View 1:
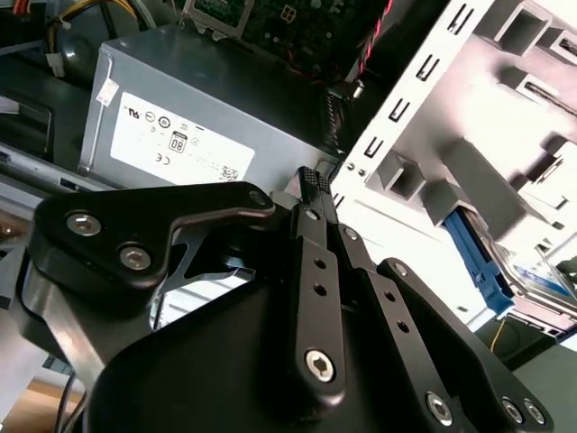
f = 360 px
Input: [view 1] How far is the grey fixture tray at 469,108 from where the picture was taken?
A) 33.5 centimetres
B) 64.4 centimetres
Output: A)
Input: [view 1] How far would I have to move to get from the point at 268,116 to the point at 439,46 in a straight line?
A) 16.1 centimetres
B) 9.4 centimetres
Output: B)
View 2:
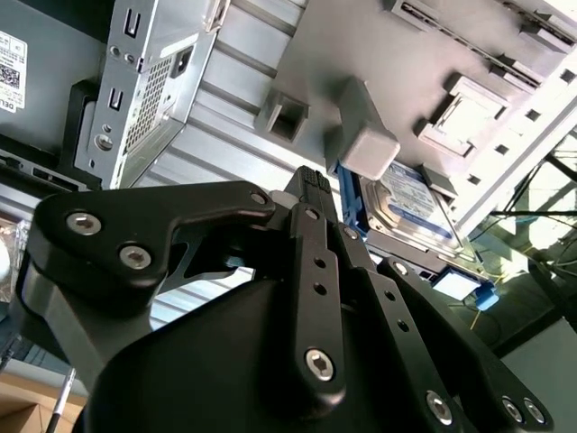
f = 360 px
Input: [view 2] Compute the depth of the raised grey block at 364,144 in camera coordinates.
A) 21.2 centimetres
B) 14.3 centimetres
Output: A)
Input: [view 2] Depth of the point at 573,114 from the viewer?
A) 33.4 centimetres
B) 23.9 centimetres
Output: A)
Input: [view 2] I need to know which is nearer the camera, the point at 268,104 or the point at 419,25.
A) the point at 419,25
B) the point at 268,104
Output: A)
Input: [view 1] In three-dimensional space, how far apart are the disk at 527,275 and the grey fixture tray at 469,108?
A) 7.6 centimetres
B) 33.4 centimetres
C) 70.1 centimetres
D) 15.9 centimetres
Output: D)
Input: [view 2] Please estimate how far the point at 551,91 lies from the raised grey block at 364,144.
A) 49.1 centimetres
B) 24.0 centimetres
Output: B)
